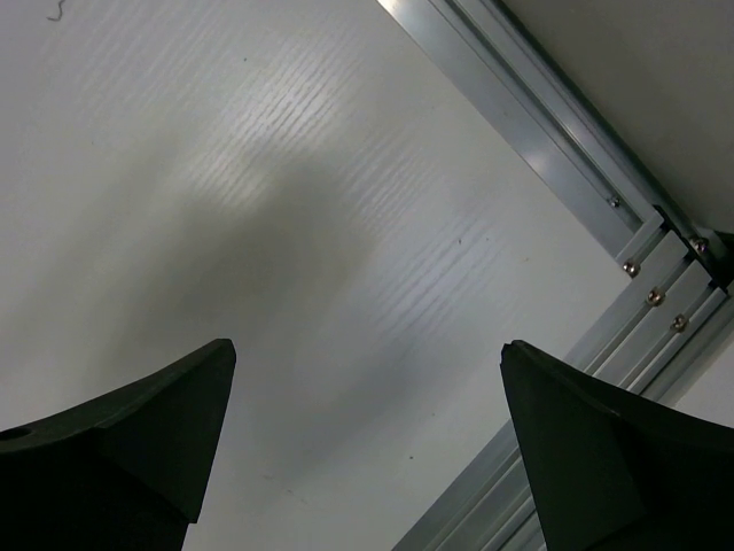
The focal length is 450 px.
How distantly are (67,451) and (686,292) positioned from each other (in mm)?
318

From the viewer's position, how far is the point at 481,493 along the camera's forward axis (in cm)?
27.0

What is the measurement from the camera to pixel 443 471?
0.260 metres

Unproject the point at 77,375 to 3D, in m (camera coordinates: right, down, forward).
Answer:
(-0.137, 0.044, 0.205)

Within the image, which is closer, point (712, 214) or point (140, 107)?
point (140, 107)

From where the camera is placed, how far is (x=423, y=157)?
0.216 meters

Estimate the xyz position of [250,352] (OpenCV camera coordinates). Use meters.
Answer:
(-0.061, 0.035, 0.220)

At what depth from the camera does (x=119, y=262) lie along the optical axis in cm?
19.8

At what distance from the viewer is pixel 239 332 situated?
0.216 m

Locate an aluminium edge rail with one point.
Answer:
(574,149)

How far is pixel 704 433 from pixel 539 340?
0.612ft

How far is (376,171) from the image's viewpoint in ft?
0.697

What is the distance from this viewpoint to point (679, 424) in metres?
0.077

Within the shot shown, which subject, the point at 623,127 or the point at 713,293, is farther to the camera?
the point at 713,293

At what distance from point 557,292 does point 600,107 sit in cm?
10.2

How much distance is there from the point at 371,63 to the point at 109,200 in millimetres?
128

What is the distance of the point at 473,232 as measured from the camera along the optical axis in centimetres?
23.0

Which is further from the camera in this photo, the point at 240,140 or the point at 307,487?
the point at 307,487
